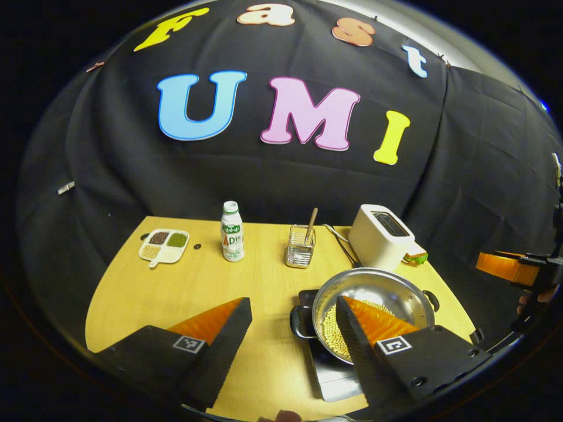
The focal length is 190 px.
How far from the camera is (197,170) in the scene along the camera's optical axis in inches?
25.72

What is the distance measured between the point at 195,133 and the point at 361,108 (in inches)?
25.15

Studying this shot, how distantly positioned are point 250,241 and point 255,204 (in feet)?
0.693

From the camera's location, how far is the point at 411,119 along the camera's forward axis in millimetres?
615

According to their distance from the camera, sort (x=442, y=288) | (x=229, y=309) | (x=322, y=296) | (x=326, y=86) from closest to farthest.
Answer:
(x=229, y=309) < (x=322, y=296) < (x=442, y=288) < (x=326, y=86)

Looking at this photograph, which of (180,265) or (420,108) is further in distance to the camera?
(420,108)

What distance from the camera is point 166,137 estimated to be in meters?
0.550

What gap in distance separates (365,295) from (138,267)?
655 mm

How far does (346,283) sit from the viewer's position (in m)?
0.370

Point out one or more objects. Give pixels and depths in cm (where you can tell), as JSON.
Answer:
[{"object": "bottle", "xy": [231, 231], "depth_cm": 48.3}, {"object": "divided dish", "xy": [163, 245], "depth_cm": 52.2}, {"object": "wire holder", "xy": [301, 252]}, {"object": "wooden table", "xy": [177, 293], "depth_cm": 39.7}]

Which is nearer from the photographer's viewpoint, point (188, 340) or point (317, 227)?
point (188, 340)

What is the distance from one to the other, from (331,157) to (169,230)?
0.701 m

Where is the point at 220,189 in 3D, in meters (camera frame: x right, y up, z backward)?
(-0.246, 0.100, -0.719)

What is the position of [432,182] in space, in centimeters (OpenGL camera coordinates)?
(78.6, 17.6, -74.0)

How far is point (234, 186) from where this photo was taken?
2.381 feet

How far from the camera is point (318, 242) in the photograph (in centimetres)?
67.1

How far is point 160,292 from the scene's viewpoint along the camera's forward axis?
38.5 centimetres

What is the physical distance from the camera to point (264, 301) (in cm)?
42.2
